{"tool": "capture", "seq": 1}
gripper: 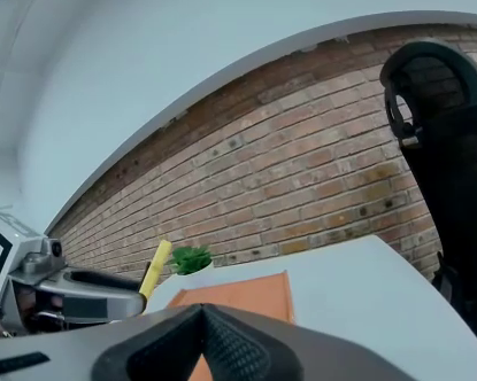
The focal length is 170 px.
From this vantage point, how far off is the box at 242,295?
About 11.3 inches.
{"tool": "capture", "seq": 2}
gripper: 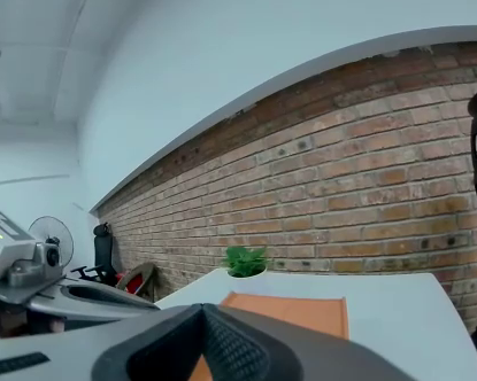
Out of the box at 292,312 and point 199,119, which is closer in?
The box at 292,312.
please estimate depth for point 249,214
About 32.7 inches.
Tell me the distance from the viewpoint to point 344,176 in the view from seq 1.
About 25.0 inches.
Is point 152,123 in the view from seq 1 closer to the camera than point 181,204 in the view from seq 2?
Yes.
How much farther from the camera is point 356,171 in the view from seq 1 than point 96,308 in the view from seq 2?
21.4 inches.
